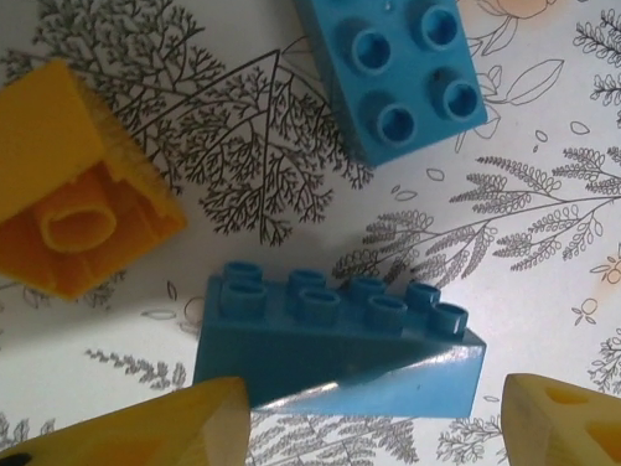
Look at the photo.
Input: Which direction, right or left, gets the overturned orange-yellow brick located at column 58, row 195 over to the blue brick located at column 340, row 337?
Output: Right.
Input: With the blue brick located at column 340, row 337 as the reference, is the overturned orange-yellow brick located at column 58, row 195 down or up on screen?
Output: Up.
